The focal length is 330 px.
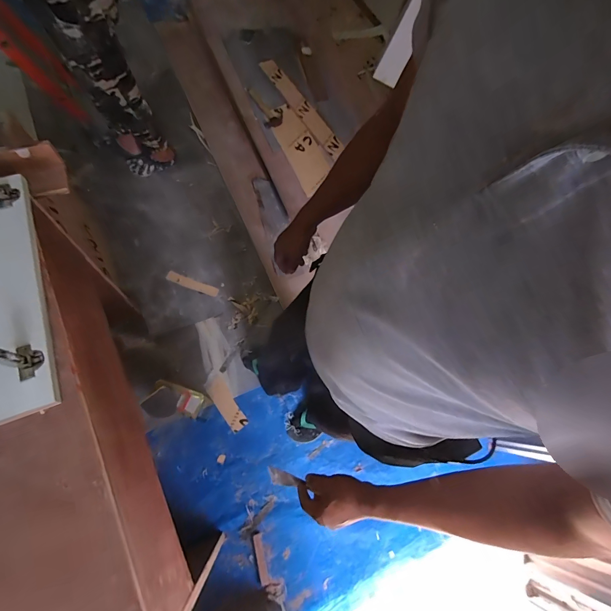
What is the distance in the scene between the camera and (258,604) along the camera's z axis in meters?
1.049

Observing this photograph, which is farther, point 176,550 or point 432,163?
point 176,550

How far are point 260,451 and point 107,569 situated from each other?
0.811 metres

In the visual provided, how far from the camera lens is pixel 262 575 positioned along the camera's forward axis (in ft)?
3.601

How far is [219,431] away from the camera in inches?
50.47

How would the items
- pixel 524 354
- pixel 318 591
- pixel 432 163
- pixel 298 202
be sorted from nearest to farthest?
pixel 524 354
pixel 432 163
pixel 318 591
pixel 298 202

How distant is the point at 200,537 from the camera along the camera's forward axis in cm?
110.5

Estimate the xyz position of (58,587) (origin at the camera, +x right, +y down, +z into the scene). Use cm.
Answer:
(-35.4, 40.3, 47.4)

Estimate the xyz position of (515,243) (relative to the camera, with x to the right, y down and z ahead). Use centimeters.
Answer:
(11.5, -3.4, 18.1)

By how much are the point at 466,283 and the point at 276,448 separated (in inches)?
48.05

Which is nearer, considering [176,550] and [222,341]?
[176,550]

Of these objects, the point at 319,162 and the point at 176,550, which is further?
the point at 319,162

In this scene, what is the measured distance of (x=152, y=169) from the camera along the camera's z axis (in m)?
1.684

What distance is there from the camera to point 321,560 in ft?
3.807

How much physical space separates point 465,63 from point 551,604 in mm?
1632

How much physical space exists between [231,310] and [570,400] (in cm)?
137.5

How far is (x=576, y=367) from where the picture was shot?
16.5cm

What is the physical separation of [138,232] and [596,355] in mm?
1712

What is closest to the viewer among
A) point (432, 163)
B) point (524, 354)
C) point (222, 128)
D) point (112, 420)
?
point (524, 354)

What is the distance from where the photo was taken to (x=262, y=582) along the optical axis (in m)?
1.089

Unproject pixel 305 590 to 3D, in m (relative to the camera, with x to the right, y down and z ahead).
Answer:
(0.001, 0.950, 1.102)

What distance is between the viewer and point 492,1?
18.8cm

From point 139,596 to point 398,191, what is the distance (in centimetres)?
63.2
